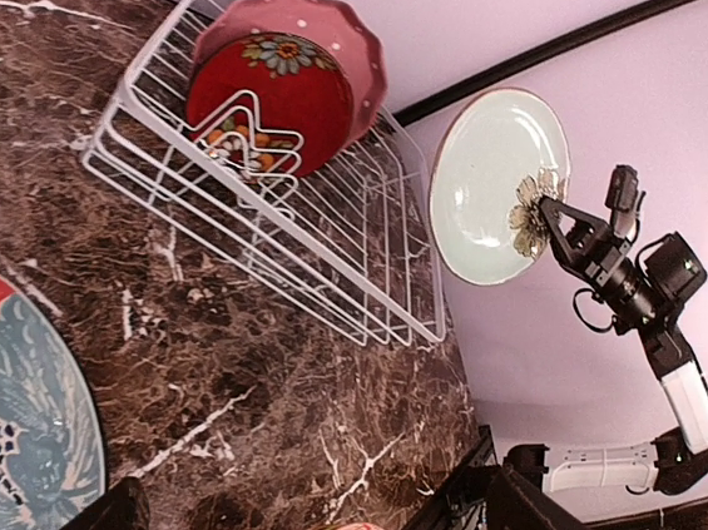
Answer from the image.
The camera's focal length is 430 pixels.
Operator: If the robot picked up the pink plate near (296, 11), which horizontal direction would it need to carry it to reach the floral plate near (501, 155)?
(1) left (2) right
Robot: (2)
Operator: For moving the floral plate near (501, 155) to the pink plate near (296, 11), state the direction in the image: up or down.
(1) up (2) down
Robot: (1)
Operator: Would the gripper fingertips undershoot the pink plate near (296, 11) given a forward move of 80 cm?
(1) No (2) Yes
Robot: (1)
